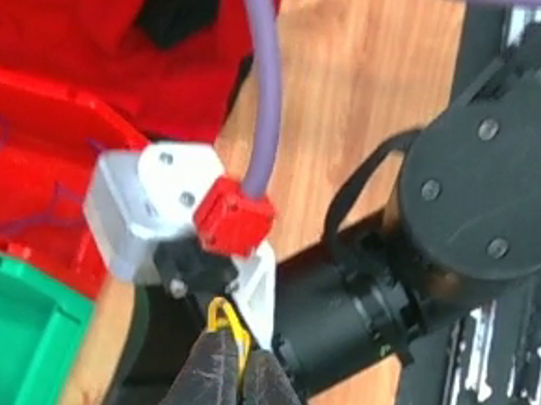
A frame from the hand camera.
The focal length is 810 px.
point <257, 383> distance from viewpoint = 4.6 inches
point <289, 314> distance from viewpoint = 12.4 inches
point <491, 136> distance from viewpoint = 10.1 inches
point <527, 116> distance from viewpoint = 10.2 inches
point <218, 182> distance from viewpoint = 9.9 inches
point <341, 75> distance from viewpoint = 25.3 inches
